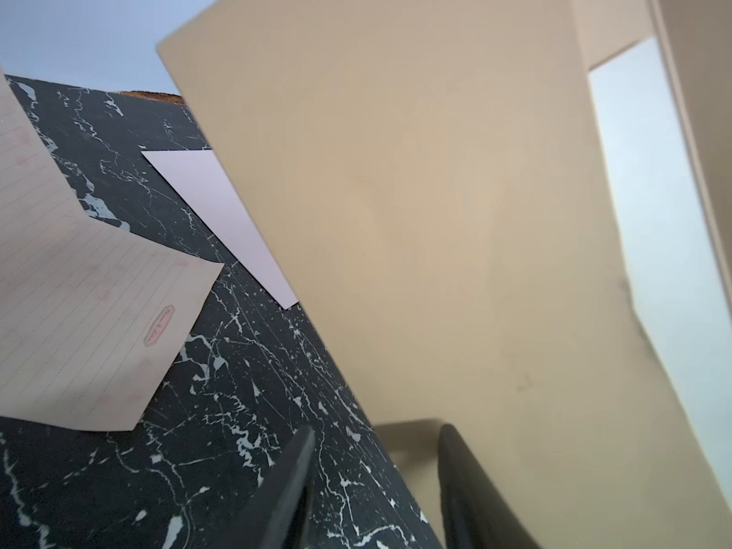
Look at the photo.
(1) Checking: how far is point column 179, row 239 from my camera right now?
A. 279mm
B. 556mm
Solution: A
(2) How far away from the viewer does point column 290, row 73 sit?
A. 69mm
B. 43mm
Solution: A
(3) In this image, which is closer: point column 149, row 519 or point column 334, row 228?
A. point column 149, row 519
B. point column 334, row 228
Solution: B
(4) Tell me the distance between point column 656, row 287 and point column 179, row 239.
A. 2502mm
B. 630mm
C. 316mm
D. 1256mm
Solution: C
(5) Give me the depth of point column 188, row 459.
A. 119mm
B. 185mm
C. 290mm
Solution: B
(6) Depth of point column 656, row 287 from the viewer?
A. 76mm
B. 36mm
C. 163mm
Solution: A
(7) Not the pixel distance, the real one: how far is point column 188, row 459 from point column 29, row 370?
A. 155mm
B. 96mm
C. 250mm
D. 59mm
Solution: B
